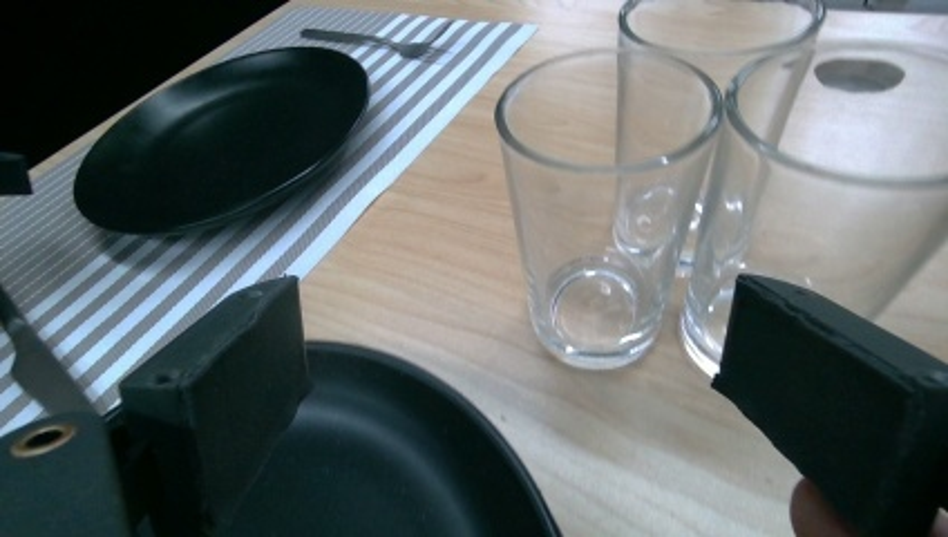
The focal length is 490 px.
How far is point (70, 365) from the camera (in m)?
0.26
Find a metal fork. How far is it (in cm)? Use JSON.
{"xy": [412, 50], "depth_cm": 42.1}
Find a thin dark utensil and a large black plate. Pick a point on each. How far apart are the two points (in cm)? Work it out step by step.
Thin dark utensil: at (36, 372), depth ≈ 25.6 cm
Large black plate: at (235, 137), depth ≈ 36.7 cm
Gap in the image plane ≈ 16.3 cm
Depth gap = 36.7 - 25.6 = 11.1 cm
Straight-line distance = √(gap in the image plane² + depth gap²) = √(16.3² + 11.1²) = 19.7 cm
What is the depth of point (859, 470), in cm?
6.5
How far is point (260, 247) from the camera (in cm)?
29.2
